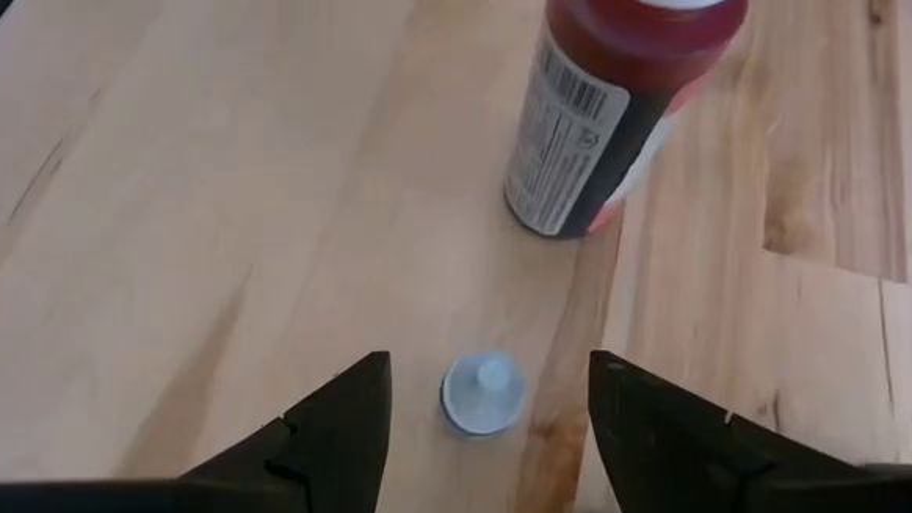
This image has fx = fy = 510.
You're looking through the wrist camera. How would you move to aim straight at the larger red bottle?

2.0 centimetres to the right and 6.2 centimetres up

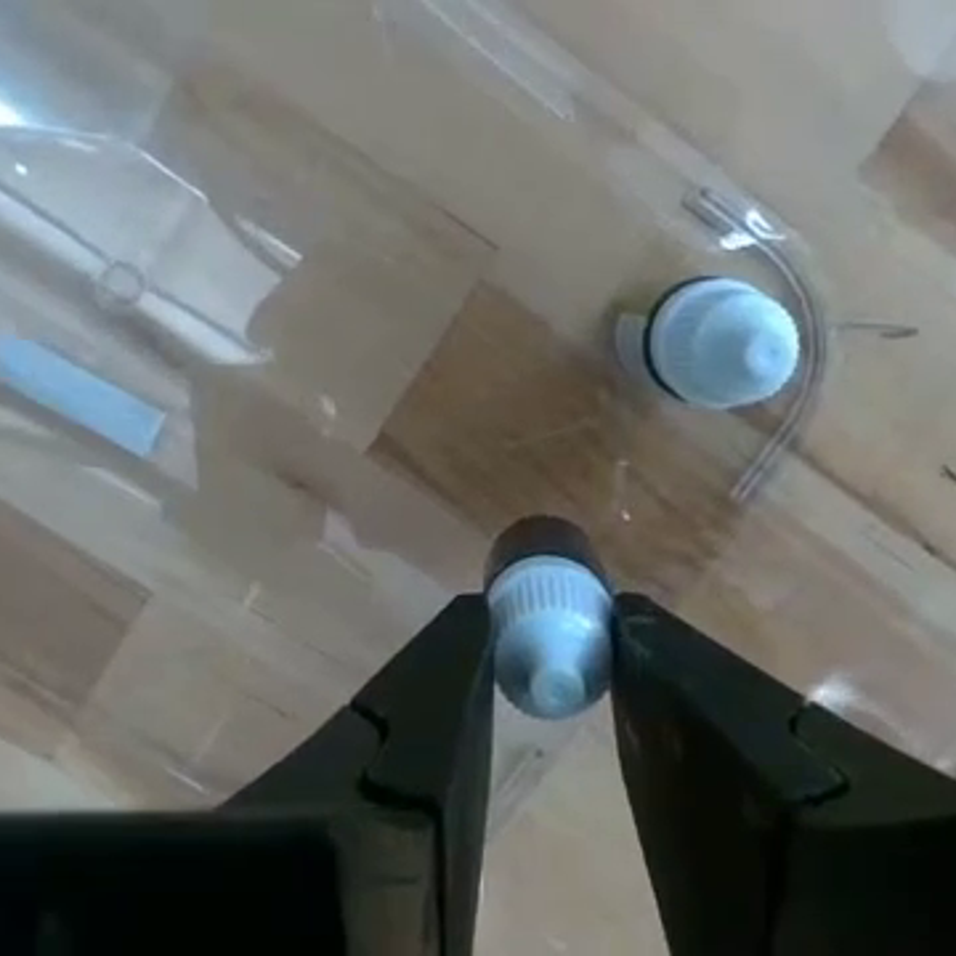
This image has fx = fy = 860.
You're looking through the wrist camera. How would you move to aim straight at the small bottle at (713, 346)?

2.2 centimetres to the right and 3.1 centimetres up

